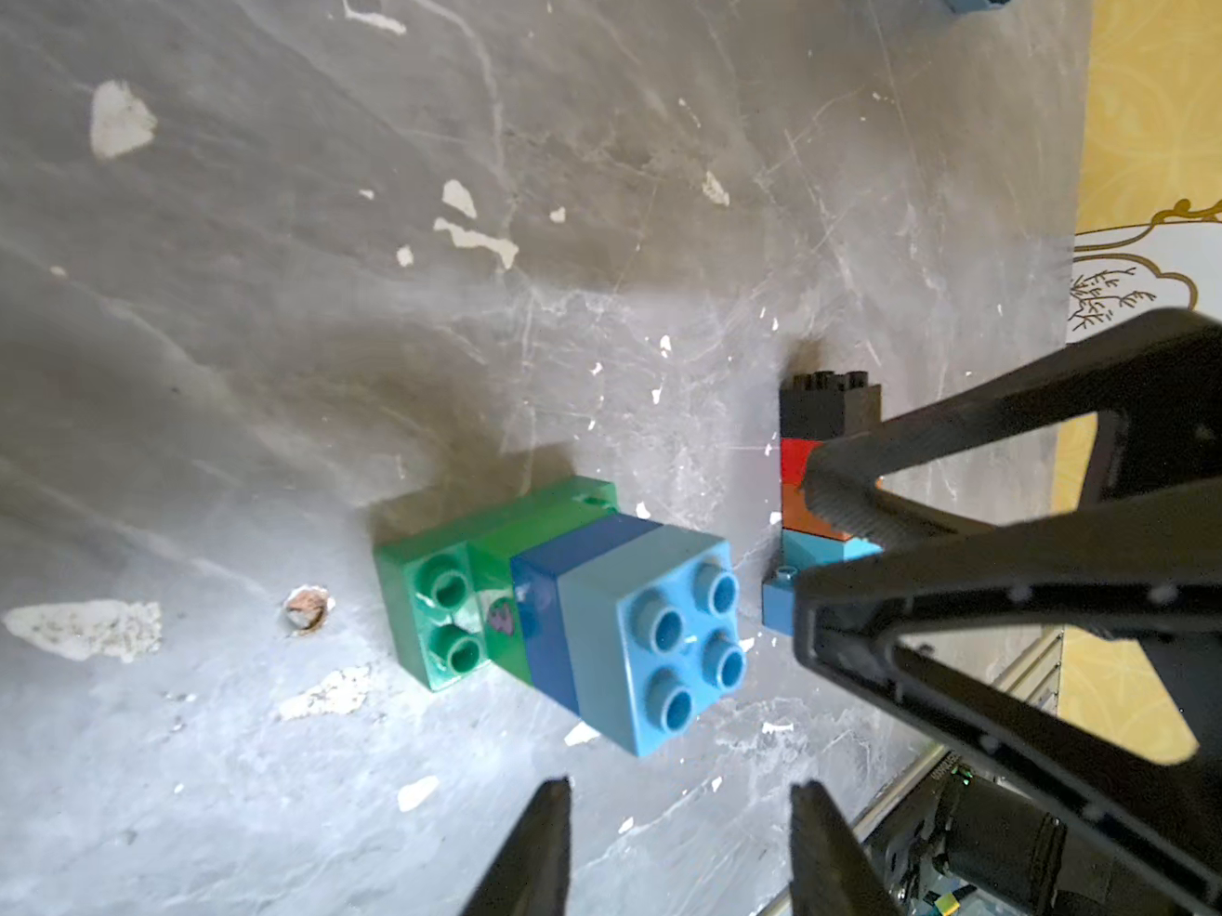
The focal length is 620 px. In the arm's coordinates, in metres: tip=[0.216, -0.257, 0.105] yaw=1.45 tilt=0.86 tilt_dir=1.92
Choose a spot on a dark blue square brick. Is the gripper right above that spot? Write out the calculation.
Dark blue square brick: at (548, 619)
Spot straight below the gripper: (439, 663)
Offset right in the image: about 0.009 m
Offset up in the image: about 0.016 m
Image right, in the arm's axes = (cos(yaw), sin(yaw)) = (cos(1.45), sin(1.45)) = (0.121, 0.993)
Image up, in the arm's axes = (-sin(yaw), cos(yaw)) = (-0.993, 0.121)
Move = offset right * image right + offset up * image up = 0.009 * (0.121, 0.993) + 0.016 * (-0.993, 0.121) = (-0.015, 0.011) m
Target = tip + move = (0.216, -0.257) + (-0.015, 0.011) = (0.201, -0.246) m
Distance to move = sqrt((-0.015)^2 + 0.011^2) = 0.019 m
Lined up (within 0.02 m)? 0.019 < 0.02, so yes
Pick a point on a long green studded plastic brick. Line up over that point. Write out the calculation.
Long green studded plastic brick: at (441, 615)
Spot straight below the gripper: (439, 663)
Offset right in the image: about 0.001 m
Offset up in the image: about 0.011 m
Image right, in the arm's axes = (cos(yaw), sin(yaw)) = (cos(1.45), sin(1.45)) = (0.121, 0.993)
Image up, in the arm's axes = (-sin(yaw), cos(yaw)) = (-0.993, 0.121)
Move = offset right * image right + offset up * image up = 0.001 * (0.121, 0.993) + 0.011 * (-0.993, 0.121) = (-0.011, 0.002) m
Target = tip + move = (0.216, -0.257) + (-0.011, 0.002) = (0.205, -0.255) m
Distance to move = sqrt((-0.011)^2 + 0.002^2) = 0.011 m
Lined up already (within 0.02 m)? 0.011 < 0.02, so yes
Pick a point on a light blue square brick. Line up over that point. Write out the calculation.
Light blue square brick: at (662, 645)
Spot straight below the gripper: (439, 663)
Offset right in the image: about 0.016 m
Offset up in the image: about 0.016 m
Image right, in the arm's axes = (cos(yaw), sin(yaw)) = (cos(1.45), sin(1.45)) = (0.121, 0.993)
Image up, in the arm's axes = (-sin(yaw), cos(yaw)) = (-0.993, 0.121)
Move = offset right * image right + offset up * image up = 0.016 * (0.121, 0.993) + 0.016 * (-0.993, 0.121) = (-0.014, 0.018) m
Target = tip + move = (0.216, -0.257) + (-0.014, 0.018) = (0.202, -0.239) m
Distance to move = sqrt((-0.014)^2 + 0.018^2) = 0.023 m
Lined up already (within 0.02 m)? 0.023 >= 0.02, so no
